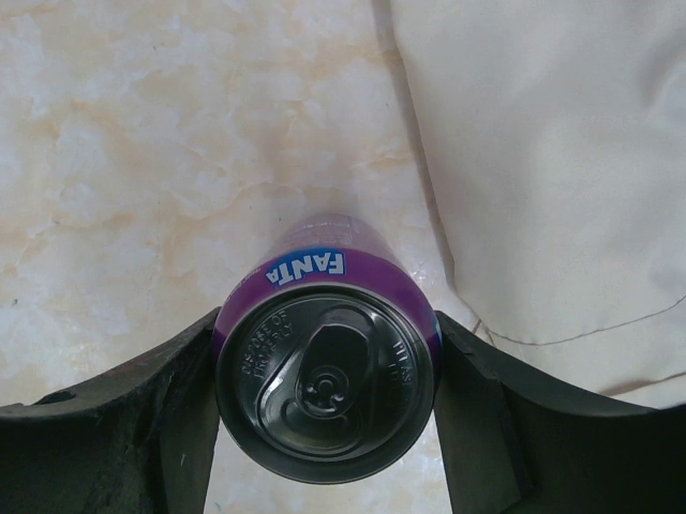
- the cream cloth at [557, 161] along-axis offset from the gripper tips: 2.4 inches
- gripper tip distance to the purple Fanta can at [327, 369]: 1.8 inches
- L/R of the cream cloth at [557, 161] w.r.t. gripper: right
